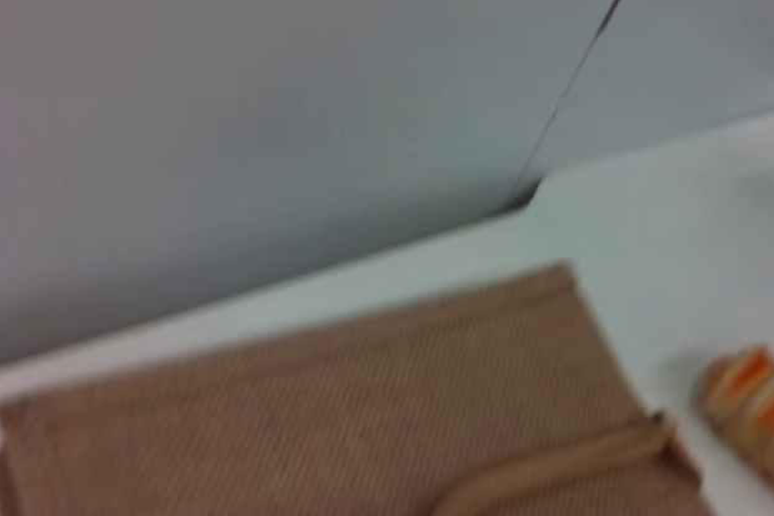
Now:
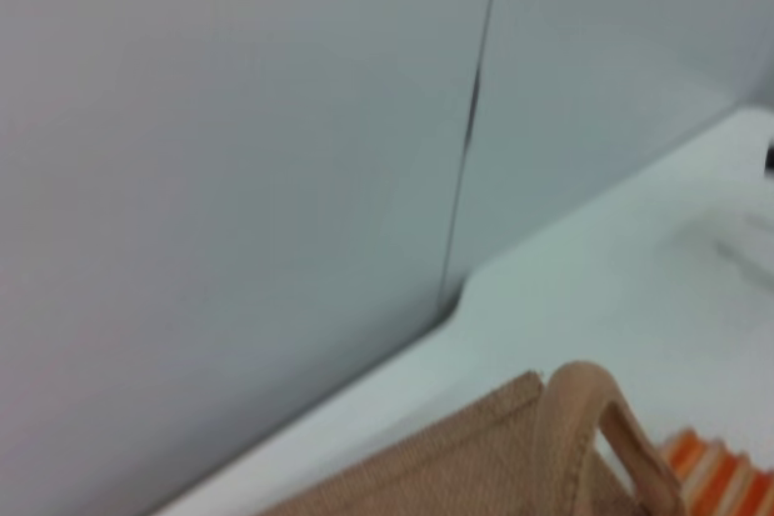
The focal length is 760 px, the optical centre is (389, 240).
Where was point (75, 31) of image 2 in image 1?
out of view
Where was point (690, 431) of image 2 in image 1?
[762, 351]
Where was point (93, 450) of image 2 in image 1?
[181, 215]
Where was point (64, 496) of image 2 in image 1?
[138, 257]
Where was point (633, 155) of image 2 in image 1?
[720, 94]
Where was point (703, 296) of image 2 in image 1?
[773, 238]
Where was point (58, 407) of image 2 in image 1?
[170, 150]
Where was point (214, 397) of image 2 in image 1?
[300, 203]
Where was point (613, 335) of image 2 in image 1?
[685, 251]
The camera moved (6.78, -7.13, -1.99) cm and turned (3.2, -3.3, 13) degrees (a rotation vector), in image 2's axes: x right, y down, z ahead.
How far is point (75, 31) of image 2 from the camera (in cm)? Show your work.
In image 1: out of view, so can't triangulate
Depth: about 23.9 cm
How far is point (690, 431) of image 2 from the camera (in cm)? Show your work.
In image 1: (762, 351)
Lens distortion: small
Corrected for the turn = (762, 351) rotated by (-3.2, 3.3, -13) degrees = (842, 303)
Shift in x = 842 - 690 = 152 px
Pixels from centre = 842 - 389 = 453 px
Depth = (focal length * move right - pixels from centre * move ahead) / shift = (760 * 6.78 - 453 * (-1.99)) / 152 = (5152.8 - (-901.47)) / 152 = 6054.27 / 152 = 39.8 cm
